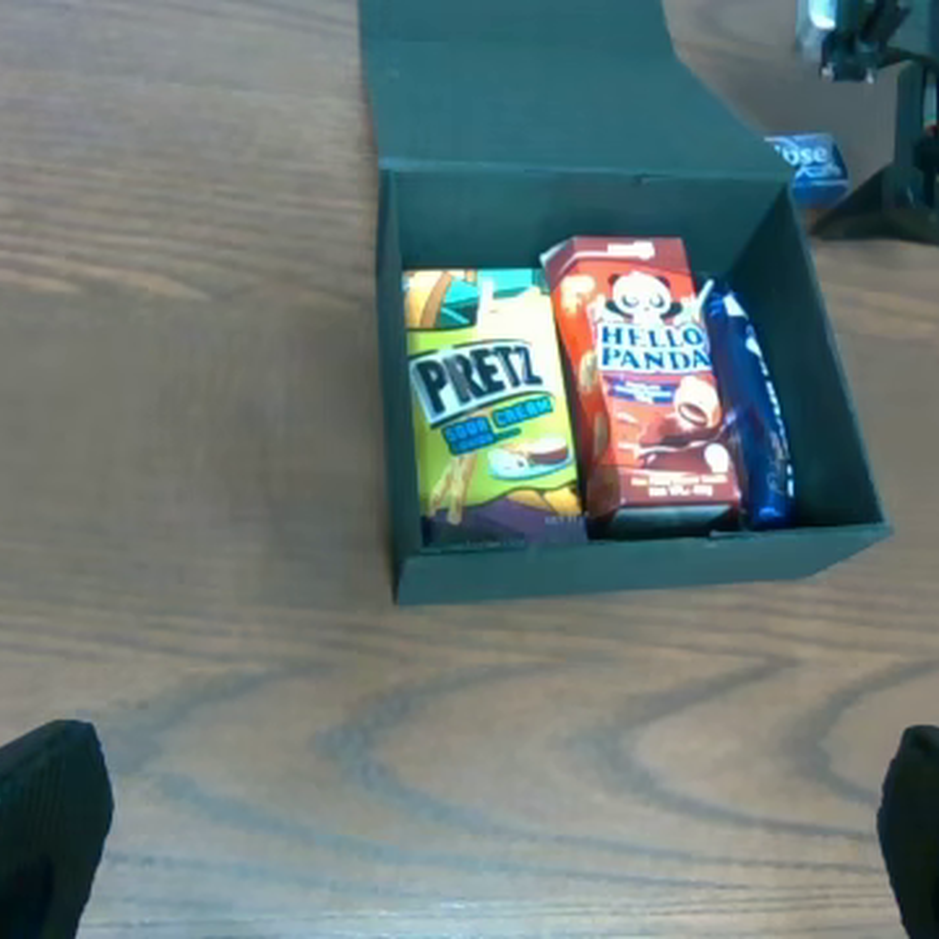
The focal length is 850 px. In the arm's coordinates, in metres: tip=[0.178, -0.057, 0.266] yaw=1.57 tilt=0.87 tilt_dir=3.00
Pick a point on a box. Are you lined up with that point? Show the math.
Box: at (554, 134)
Spot straight below the gripper: (375, 814)
Error right in the image ≈ 0.066 m
Error up in the image ≈ 0.309 m
Image right, in the arm's axes = (cos(yaw), sin(yaw)) = (cos(1.57), sin(1.57)) = (0.001, 1.000)
Image up, in the arm's axes = (-sin(yaw), cos(yaw)) = (-1.000, 0.001)
Move = error right × image right + error up × image up = 0.066 × (0.001, 1.000) + 0.309 × (-1.000, 0.001) = (-0.309, 0.066) m
New position = tip + move = (0.178, -0.057) + (-0.309, 0.066) = (-0.131, 0.009) m
Distance to move = √((-0.309)² + 0.066²) = 0.316 m
Lined up (within 0.02 m)? 0.316 ≥ 0.02, so no
